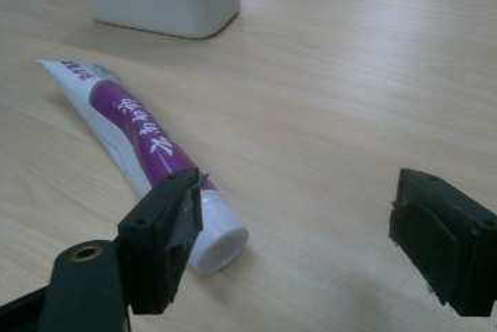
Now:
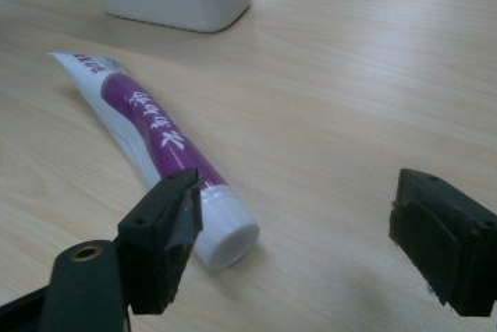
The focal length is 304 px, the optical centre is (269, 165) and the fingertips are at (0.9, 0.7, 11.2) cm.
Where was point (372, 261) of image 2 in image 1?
[360, 262]
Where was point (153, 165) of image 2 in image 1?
[142, 171]
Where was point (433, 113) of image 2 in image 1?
[419, 117]
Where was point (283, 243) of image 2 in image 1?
[272, 246]
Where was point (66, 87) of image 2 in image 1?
[54, 94]
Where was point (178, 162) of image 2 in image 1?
[167, 168]
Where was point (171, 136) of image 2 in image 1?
[160, 142]
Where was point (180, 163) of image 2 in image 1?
[169, 169]
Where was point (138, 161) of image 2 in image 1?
[127, 167]
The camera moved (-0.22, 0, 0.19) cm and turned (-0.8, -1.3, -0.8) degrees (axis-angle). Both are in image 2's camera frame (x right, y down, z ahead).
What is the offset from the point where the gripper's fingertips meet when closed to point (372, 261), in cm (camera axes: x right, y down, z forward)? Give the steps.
In image 1: (360, 262)
Lens distortion: small
With the camera's turn undone = (360, 262) rotated by (0.8, 1.3, 0.8) degrees = (366, 259)
Disparity in x = 366 − 372 = -6 px, too small to triangulate
Depth by eye ≈ 13.2 cm
Right of the camera = (x − centre x) × depth ÷ focal length = (372 − 269) × 13.2 ÷ 304 = 4.5 cm
Down from the camera = (y − centre y) × depth ÷ focal length = (261 − 165) × 13.2 ÷ 304 = 4.2 cm
From the fingertips = (right, down, depth) − fingertips = (4.5, 4.2, 13.2) − (0.9, 0.7, 11.2) = (3.6, 3.5, 2.0) cm
Would the fingertips close on that exact spot? no
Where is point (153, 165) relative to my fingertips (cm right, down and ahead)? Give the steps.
In image 1: (142, 171)
Lens distortion: small
With the camera's turn undone = (142, 171) rotated by (0.8, 1.3, 0.8) degrees = (150, 165)
Disparity in x = 150 − 153 = -3 px, too small to triangulate
Depth by eye ≈ 14.6 cm
Right of the camera = (x − centre x) × depth ÷ focal length = (153 − 269) × 14.6 ÷ 304 = -5.6 cm
Down from the camera = (y − centre y) × depth ÷ focal length = (165 − 165) × 14.6 ÷ 304 = 0.0 cm
From the fingertips = (right, down, depth) − fingertips = (-5.6, 0.0, 14.6) − (0.9, 0.7, 11.2) = (-6.5, -0.7, 3.4) cm
Would the fingertips close on that exact spot? no
